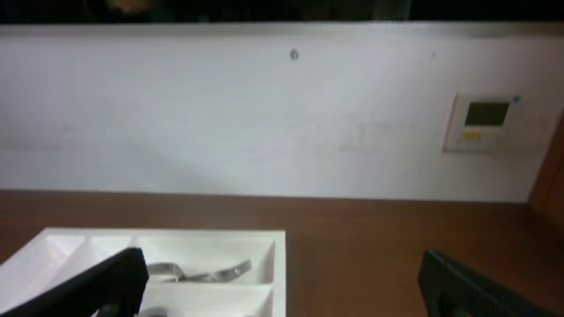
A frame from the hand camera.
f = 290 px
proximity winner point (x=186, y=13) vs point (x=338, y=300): point (x=338, y=300)
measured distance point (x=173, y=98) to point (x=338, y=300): 0.512 metres
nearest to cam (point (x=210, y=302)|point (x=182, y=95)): point (x=210, y=302)
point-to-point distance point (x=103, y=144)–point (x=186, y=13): 0.362 metres
